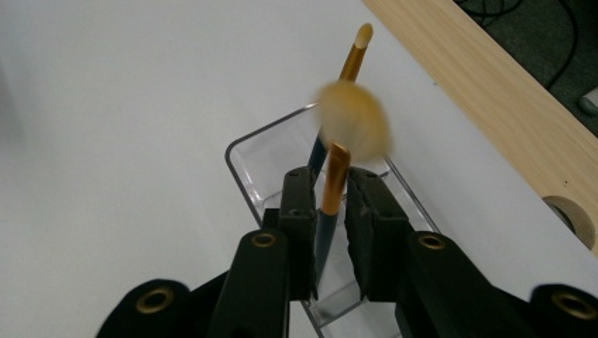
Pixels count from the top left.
Q1. Is there a makeup brush in this image? Write 1 for yes and 0 for no.
A1. 1

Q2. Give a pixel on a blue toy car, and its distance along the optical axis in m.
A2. no blue toy car in view

Q3. Please report the distance between the lens and pixel 507,99. In m, please. Roughly is fine. Just the number.
A3. 0.29

